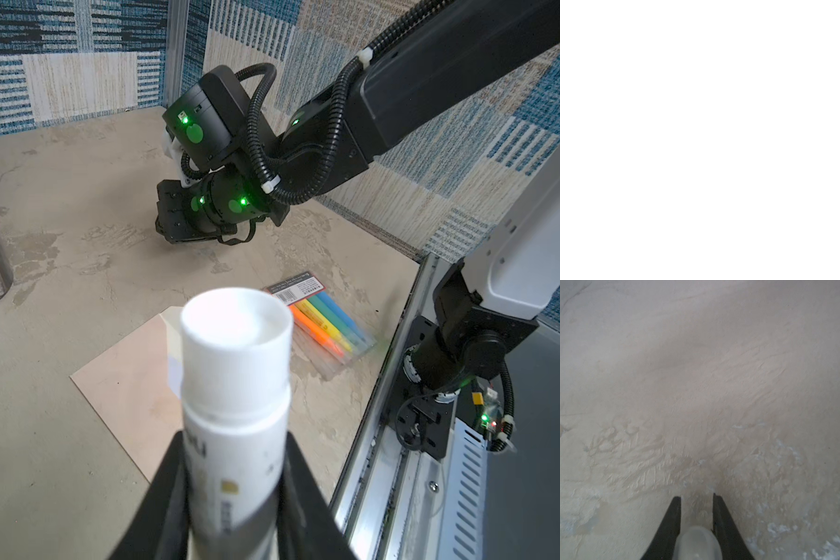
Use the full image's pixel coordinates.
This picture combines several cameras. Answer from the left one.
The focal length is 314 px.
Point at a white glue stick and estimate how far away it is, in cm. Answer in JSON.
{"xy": [235, 369], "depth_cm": 5.8}
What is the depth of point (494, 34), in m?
0.192
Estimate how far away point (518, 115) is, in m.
0.473
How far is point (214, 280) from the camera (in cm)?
44.0
